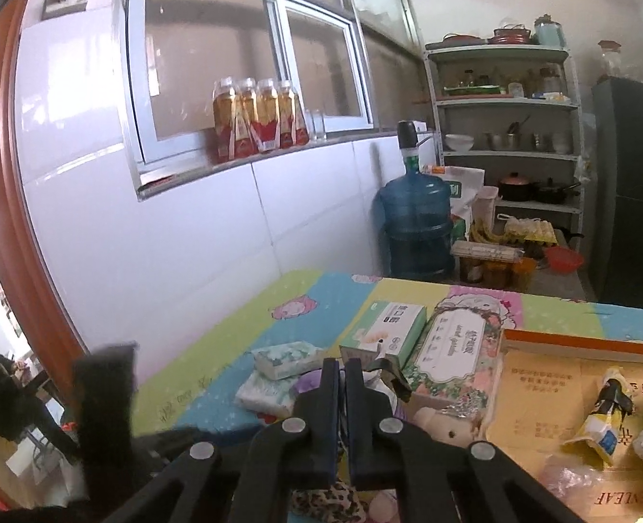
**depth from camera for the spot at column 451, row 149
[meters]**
1.763 m

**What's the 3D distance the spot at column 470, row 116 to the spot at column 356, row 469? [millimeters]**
2334 mm

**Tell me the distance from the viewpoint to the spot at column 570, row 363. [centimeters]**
23.4 cm

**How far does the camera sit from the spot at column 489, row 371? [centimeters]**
22.1 cm

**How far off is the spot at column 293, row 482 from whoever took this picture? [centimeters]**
6.1 cm

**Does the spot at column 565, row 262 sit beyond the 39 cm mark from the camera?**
yes

